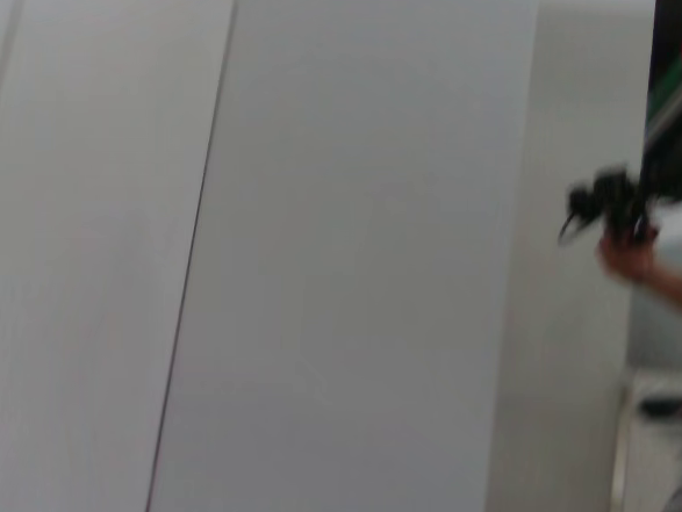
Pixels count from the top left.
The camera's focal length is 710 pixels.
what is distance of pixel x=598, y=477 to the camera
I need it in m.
around 1.65m
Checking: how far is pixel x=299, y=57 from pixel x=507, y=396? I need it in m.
around 1.09m
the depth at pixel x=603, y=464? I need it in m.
around 1.65m
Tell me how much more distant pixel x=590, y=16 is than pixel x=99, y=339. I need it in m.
around 1.17m
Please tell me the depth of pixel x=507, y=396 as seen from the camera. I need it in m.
around 1.70m
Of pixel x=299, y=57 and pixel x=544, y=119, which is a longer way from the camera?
pixel x=544, y=119
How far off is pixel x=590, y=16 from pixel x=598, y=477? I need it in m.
around 1.14m
